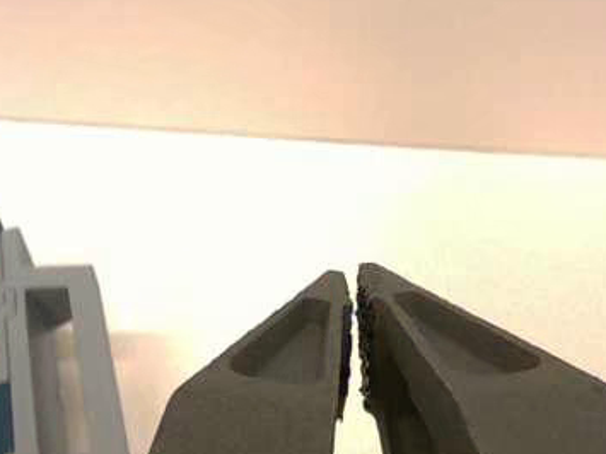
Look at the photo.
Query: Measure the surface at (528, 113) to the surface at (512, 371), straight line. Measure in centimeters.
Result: 49.3
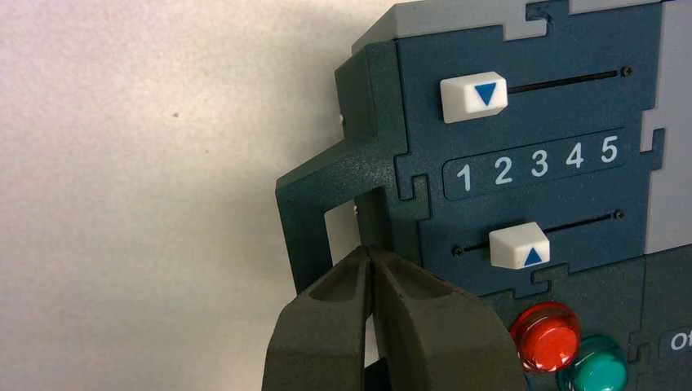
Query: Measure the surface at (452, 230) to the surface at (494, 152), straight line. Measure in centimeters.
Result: 3.3
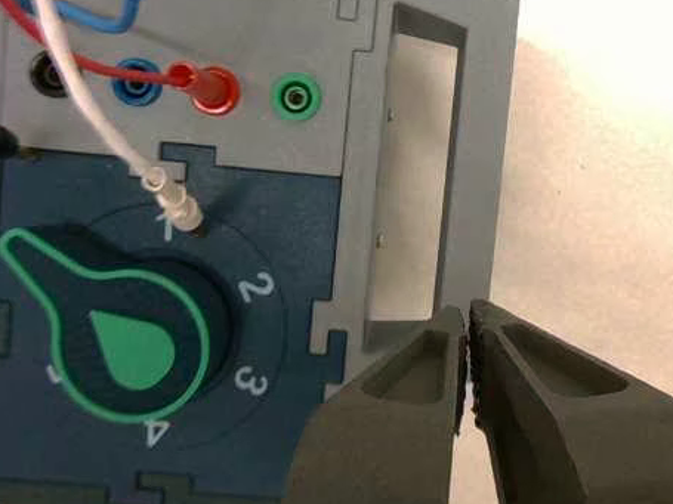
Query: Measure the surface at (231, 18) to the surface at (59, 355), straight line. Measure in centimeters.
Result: 10.5
